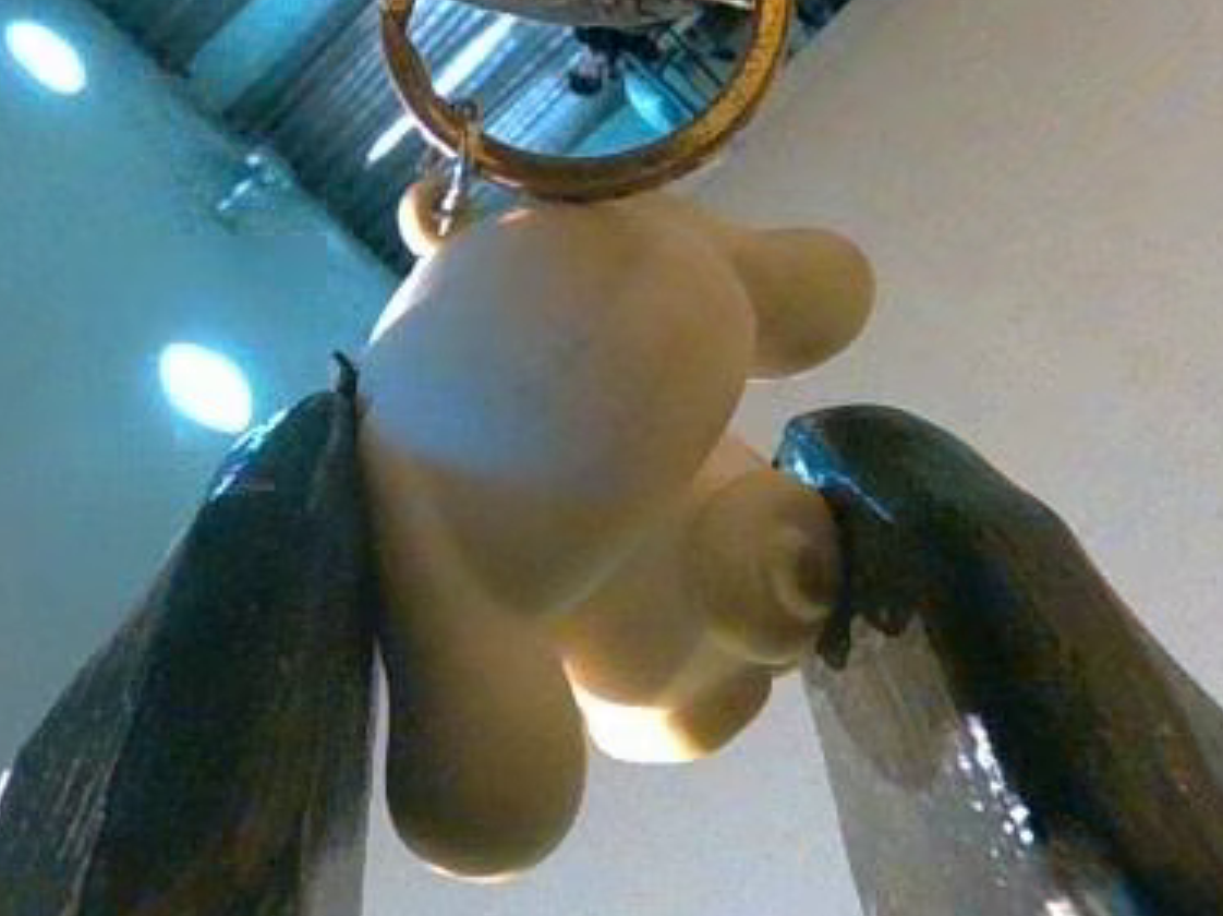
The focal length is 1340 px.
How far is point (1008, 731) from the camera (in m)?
0.067
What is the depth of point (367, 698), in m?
0.082
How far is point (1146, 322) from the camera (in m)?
0.480
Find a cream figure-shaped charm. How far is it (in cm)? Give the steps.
Pixel: (603, 574)
Edge pixels: (616, 204), (616, 754)
Span in pixels = 754 - 204 = 550 px
Physical span ~ 3.8 cm
Depth = focal length * physical span / span in pixels = 1340 * 3.8 / 550 = 9.3 cm
